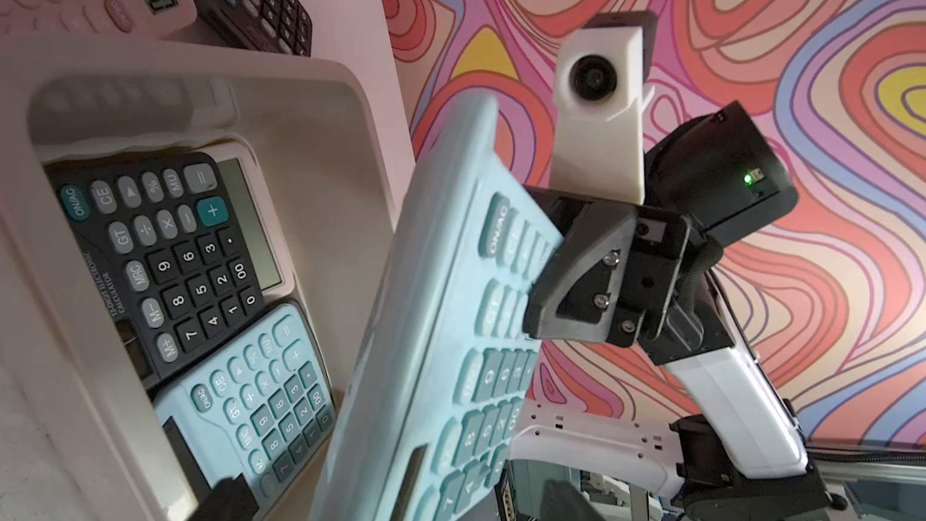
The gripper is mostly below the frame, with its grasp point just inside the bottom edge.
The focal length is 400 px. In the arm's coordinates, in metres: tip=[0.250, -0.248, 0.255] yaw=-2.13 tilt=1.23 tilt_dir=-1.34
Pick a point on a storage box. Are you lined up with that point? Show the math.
Storage box: pixel (2, 126)
Going straight down, the gripper lands at: (160, 470)
Offset right in the image ≈ -0.059 m
Offset up in the image ≈ 0.088 m
Image right, in the arm's axes = (cos(yaw), sin(yaw)) = (cos(-2.13), sin(-2.13)) = (-0.531, -0.848)
Image up, in the arm's axes = (-sin(yaw), cos(yaw)) = (0.848, -0.531)
Move = offset right * image right + offset up * image up = -0.059 * (-0.531, -0.848) + 0.088 * (0.848, -0.531) = (0.106, 0.003) m
Target = tip + move = (0.250, -0.248) + (0.106, 0.003) = (0.356, -0.245) m
Length of the move = sqrt(0.106^2 + 0.003^2) = 0.106 m
Lined up (within 0.02 m)? 0.106 >= 0.02, so no
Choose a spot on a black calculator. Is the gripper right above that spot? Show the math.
Black calculator: pixel (177, 259)
Going straight down, the gripper lands at: (160, 470)
Offset right in the image ≈ 0.051 m
Offset up in the image ≈ 0.098 m
Image right, in the arm's axes = (cos(yaw), sin(yaw)) = (cos(-2.13), sin(-2.13)) = (-0.531, -0.848)
Image up, in the arm's axes = (-sin(yaw), cos(yaw)) = (0.848, -0.531)
Move = offset right * image right + offset up * image up = 0.051 * (-0.531, -0.848) + 0.098 * (0.848, -0.531) = (0.056, -0.095) m
Target = tip + move = (0.250, -0.248) + (0.056, -0.095) = (0.306, -0.343) m
Length of the move = sqrt(0.056^2 + (-0.095)^2) = 0.110 m
Lined up (within 0.02 m)? 0.110 >= 0.02, so no
